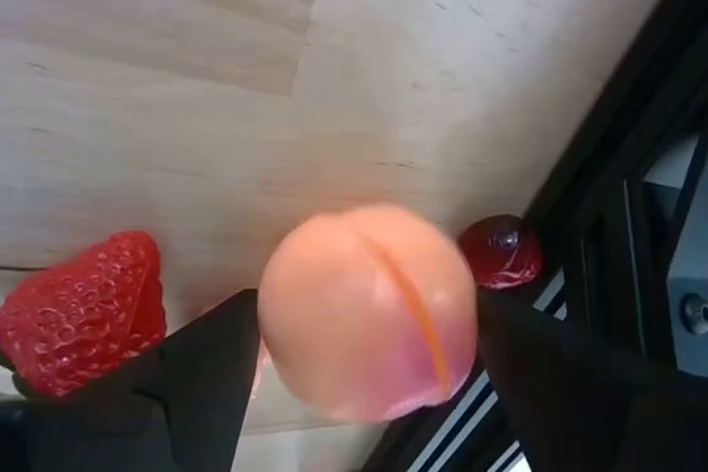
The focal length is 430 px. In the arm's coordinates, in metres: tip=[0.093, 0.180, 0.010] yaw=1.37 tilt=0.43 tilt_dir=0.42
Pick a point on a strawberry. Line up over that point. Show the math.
Strawberry: pixel (78, 312)
Spot straight below the gripper: (380, 306)
Error right in the picture: about -0.066 m
Error up in the picture: about 0.017 m
Picture right, in the arm's axes = (cos(yaw), sin(yaw)) = (cos(1.37), sin(1.37)) = (0.199, 0.980)
Picture up, in the arm's axes = (-sin(yaw), cos(yaw)) = (-0.980, 0.199)
Move = error right * picture right + error up * picture up = -0.066 * (0.199, 0.980) + 0.017 * (-0.980, 0.199) = (-0.030, -0.061) m
Goal = tip + move = (0.093, 0.180) + (-0.030, -0.061) = (0.063, 0.119) m
Length of the move = sqrt((-0.030)^2 + (-0.061)^2) = 0.068 m
Lined up to begin with (within 0.02 m)? 0.068 >= 0.02, so no
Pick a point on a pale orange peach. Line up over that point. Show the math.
Pale orange peach: pixel (367, 311)
Spot straight below the gripper: (380, 306)
Error right in the picture: about -0.008 m
Error up in the picture: about 0.013 m
Picture right, in the arm's axes = (cos(yaw), sin(yaw)) = (cos(1.37), sin(1.37)) = (0.199, 0.980)
Picture up, in the arm's axes = (-sin(yaw), cos(yaw)) = (-0.980, 0.199)
Move = error right * picture right + error up * picture up = -0.008 * (0.199, 0.980) + 0.013 * (-0.980, 0.199) = (-0.014, -0.005) m
Goal = tip + move = (0.093, 0.180) + (-0.014, -0.005) = (0.079, 0.175) m
Length of the move = sqrt((-0.014)^2 + (-0.005)^2) = 0.015 m
Lined up to begin with (within 0.02 m)? 0.015 < 0.02, so yes
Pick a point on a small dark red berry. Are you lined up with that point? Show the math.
Small dark red berry: pixel (497, 252)
Spot straight below the gripper: (380, 306)
Error right in the picture: about 0.037 m
Error up in the picture: about 0.003 m
Picture right, in the arm's axes = (cos(yaw), sin(yaw)) = (cos(1.37), sin(1.37)) = (0.199, 0.980)
Picture up, in the arm's axes = (-sin(yaw), cos(yaw)) = (-0.980, 0.199)
Move = error right * picture right + error up * picture up = 0.037 * (0.199, 0.980) + 0.003 * (-0.980, 0.199) = (0.004, 0.037) m
Goal = tip + move = (0.093, 0.180) + (0.004, 0.037) = (0.097, 0.217) m
Length of the move = sqrt(0.004^2 + 0.037^2) = 0.037 m
Lined up (within 0.02 m)? 0.037 >= 0.02, so no
